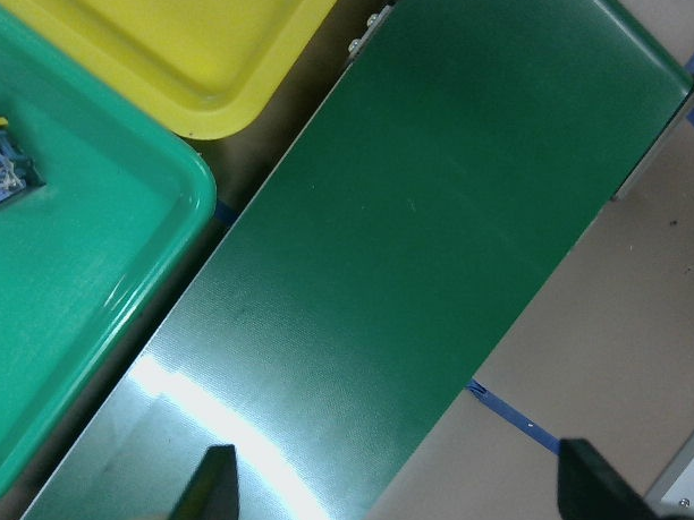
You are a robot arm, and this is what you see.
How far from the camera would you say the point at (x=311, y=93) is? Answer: It's 313mm away.
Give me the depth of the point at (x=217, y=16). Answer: 297mm from the camera.
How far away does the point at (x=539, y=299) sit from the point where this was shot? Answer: 357mm.
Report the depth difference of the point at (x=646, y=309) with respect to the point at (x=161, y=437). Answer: 103mm more distance.
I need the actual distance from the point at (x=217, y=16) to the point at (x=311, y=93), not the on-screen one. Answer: Roughly 66mm.
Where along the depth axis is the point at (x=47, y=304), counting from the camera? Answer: That's 308mm.
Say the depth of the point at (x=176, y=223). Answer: It's 293mm away.
